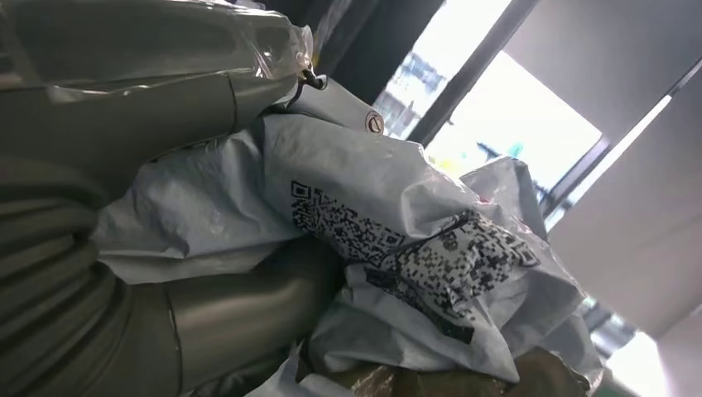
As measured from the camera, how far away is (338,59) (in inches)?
11.70

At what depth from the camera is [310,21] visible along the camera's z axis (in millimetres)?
286

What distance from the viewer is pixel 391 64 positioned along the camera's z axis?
29.5cm

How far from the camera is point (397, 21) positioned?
0.925ft

